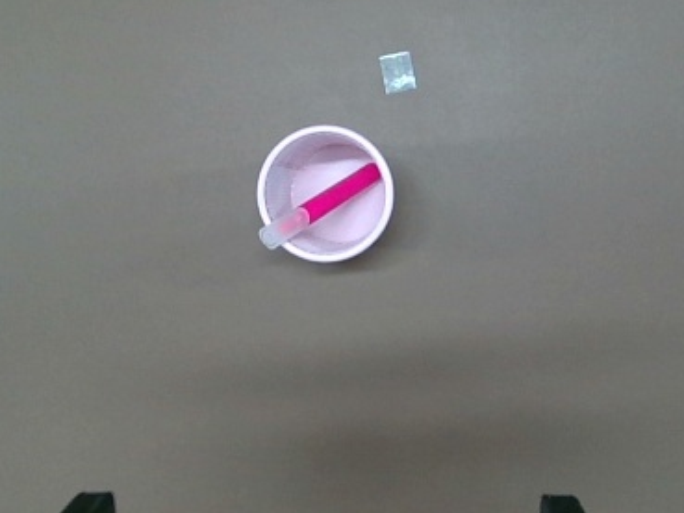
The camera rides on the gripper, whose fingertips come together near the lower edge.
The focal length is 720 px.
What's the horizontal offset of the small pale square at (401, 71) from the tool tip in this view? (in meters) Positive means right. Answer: 0.029
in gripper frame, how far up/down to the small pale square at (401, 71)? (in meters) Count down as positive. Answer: -0.158
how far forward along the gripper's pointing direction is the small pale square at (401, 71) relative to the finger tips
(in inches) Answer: 16.2
